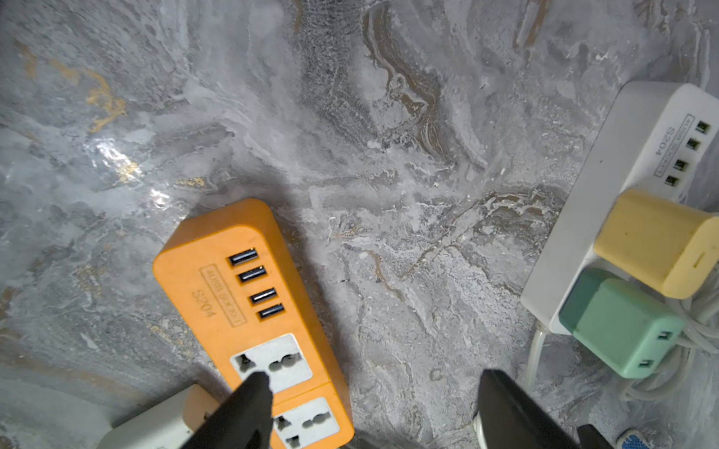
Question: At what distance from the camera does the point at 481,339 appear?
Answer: 9.3 inches from the camera.

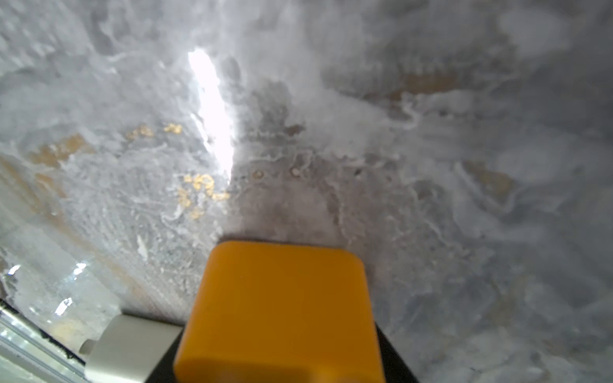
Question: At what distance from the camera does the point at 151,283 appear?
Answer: 3.9 inches from the camera.

